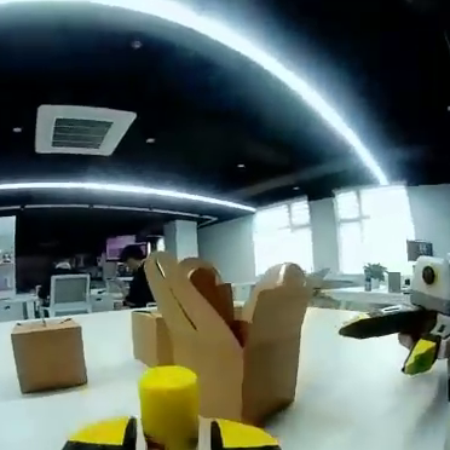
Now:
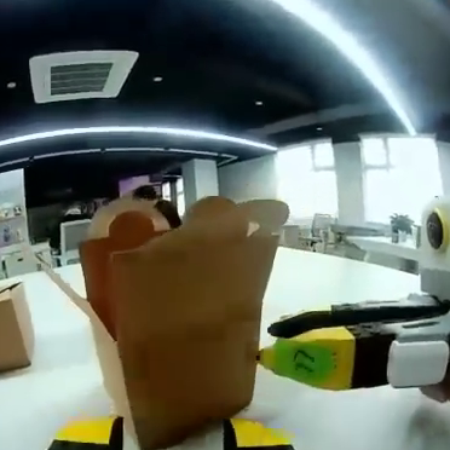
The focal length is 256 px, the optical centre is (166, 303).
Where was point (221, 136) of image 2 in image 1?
[204, 197]
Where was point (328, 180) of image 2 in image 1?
[304, 237]
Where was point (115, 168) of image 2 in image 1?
[100, 226]
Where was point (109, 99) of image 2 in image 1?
[103, 157]
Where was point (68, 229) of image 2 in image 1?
[58, 282]
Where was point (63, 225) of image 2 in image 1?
[54, 278]
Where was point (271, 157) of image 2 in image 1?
[250, 218]
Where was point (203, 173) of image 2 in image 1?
[184, 234]
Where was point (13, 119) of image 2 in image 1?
[12, 165]
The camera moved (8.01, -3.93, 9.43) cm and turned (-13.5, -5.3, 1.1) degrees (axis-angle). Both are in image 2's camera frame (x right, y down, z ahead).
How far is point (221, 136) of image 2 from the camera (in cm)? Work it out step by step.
Match in image 1: (204, 197)
Lens distortion: too large to triangulate
Depth by eye ~ 377.0 cm
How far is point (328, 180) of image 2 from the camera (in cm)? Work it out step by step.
Match in image 1: (304, 237)
Lens distortion: too large to triangulate
Depth by eye ~ 364.5 cm
